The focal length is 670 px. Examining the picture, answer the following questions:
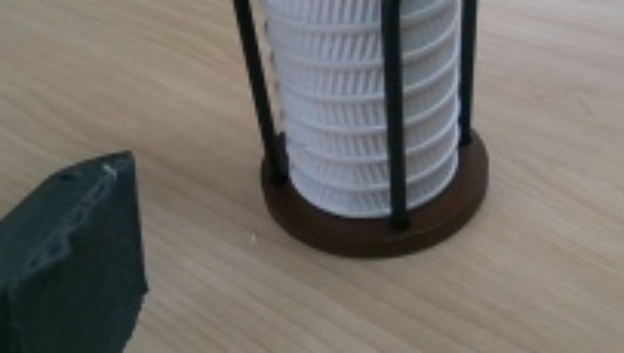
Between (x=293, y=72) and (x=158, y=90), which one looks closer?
(x=293, y=72)

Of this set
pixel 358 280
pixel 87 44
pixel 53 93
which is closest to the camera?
pixel 358 280

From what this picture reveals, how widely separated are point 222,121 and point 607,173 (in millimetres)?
202

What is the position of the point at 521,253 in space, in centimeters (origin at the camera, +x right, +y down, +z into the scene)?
(8.7, 3.2, 27.6)

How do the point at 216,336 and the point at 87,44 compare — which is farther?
the point at 87,44

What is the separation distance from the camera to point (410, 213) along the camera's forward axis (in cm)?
28.3

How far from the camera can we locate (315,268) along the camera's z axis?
283 mm

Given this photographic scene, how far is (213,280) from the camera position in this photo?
28.6 cm

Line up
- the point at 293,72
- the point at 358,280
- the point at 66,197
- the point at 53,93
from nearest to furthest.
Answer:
the point at 66,197 < the point at 293,72 < the point at 358,280 < the point at 53,93

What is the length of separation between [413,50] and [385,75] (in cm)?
1.7

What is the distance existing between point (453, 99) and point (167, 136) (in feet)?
0.56

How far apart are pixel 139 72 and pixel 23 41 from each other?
0.394 feet

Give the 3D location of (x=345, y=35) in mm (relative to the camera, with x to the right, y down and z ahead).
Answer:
(12, -49, 228)

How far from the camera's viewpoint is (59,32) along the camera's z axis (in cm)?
49.4

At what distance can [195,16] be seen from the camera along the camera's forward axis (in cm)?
48.4

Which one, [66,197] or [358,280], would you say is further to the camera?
[358,280]

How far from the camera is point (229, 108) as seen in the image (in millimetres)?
387

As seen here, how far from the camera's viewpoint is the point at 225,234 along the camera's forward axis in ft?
1.01

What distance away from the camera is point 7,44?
0.49 m

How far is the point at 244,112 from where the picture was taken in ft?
1.25

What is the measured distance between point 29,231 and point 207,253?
0.752ft

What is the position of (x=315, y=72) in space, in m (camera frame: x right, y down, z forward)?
(0.001, -0.038, 0.243)

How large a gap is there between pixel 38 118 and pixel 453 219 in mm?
260
